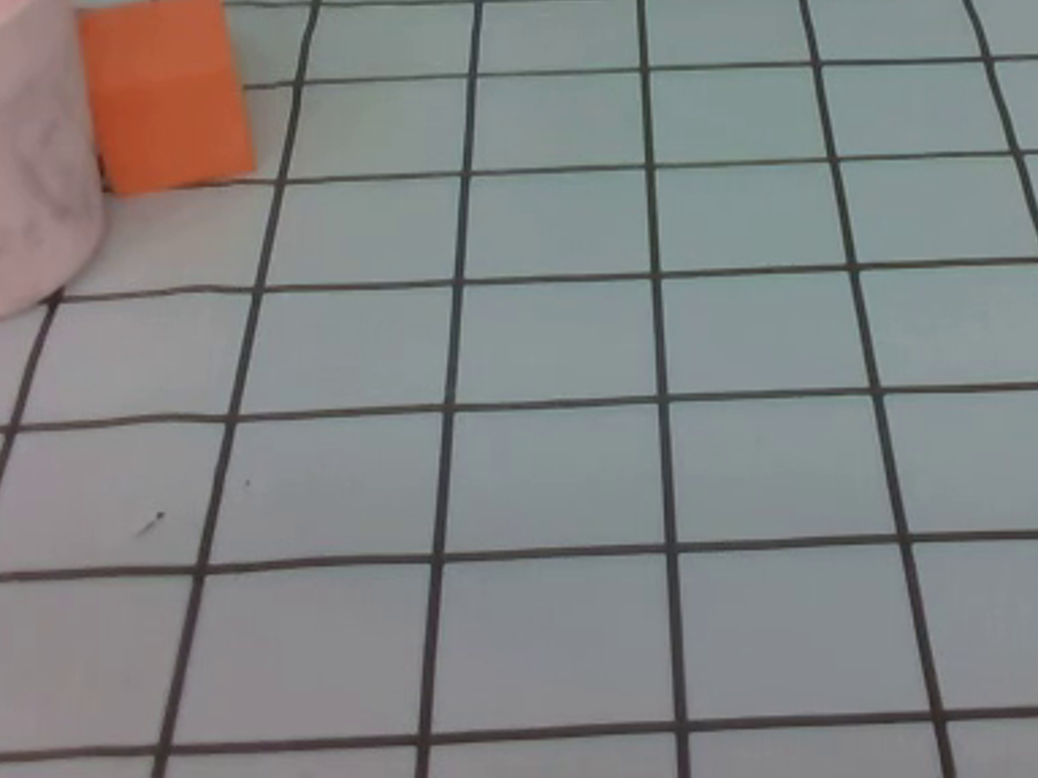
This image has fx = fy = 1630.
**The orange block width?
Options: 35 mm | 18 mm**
35 mm

